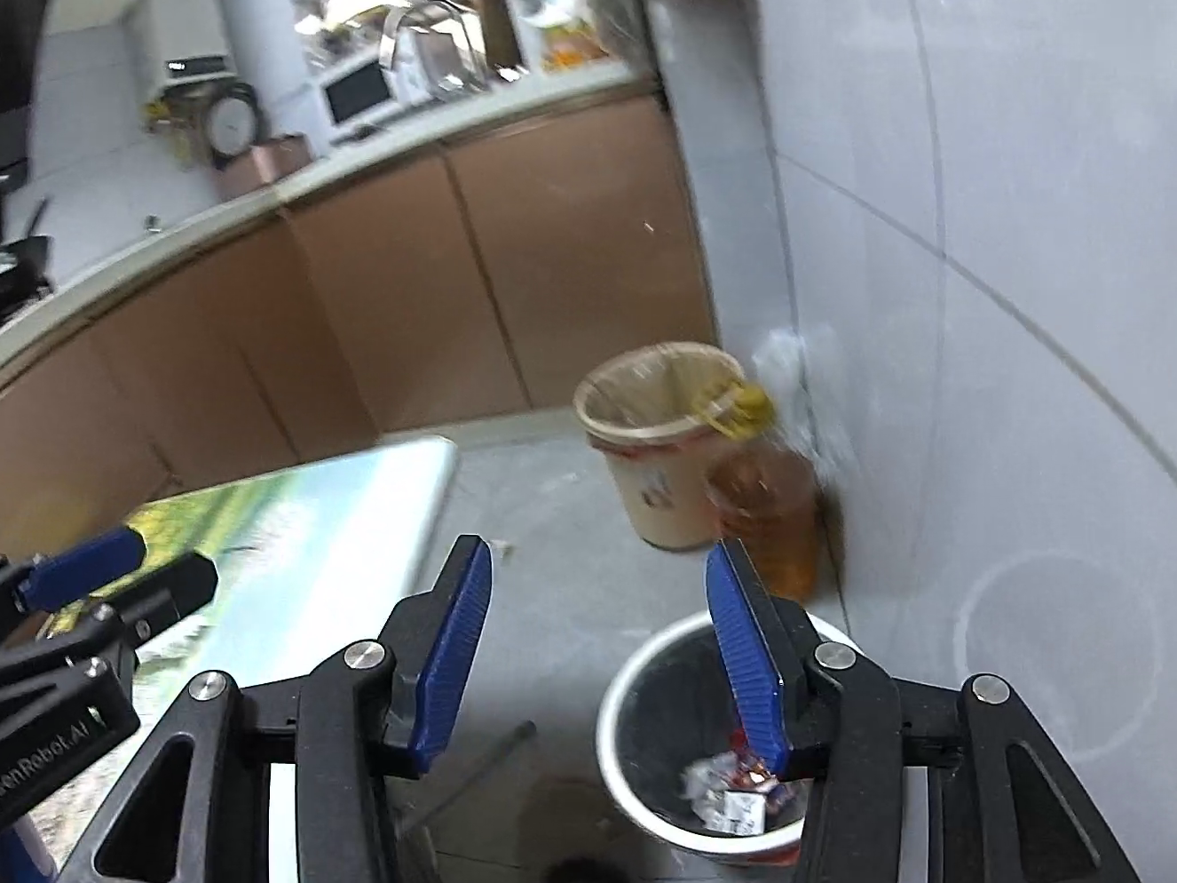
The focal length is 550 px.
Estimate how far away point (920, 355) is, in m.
0.34
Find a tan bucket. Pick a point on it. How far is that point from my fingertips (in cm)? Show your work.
Where the fingertips would meet: pixel (603, 562), depth ≈ 12.9 cm
Tan bucket: pixel (637, 403), depth ≈ 98.5 cm
Ahead = object depth - fingertip depth = 98.5 - 12.9 = 85.6 cm
Right of the fingertips ≈ 6.9 cm
Down from the fingertips ≈ -4.9 cm
Distance = √(ahead² + right² + down²) = √(85.6² + 6.9² + (-4.9)²) = 86.0 cm
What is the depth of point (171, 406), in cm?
76.7
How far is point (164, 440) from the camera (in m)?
0.74
